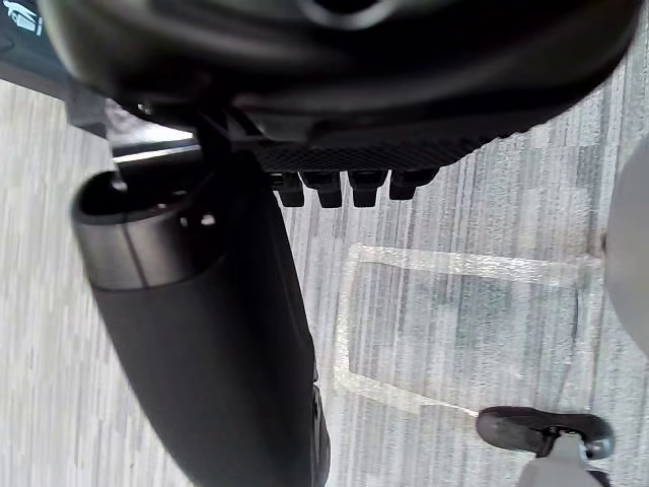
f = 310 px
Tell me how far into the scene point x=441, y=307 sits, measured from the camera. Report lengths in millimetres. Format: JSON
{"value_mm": 575}
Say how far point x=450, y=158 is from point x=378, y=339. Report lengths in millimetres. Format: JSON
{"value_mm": 602}
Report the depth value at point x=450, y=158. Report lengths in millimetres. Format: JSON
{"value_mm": 65}
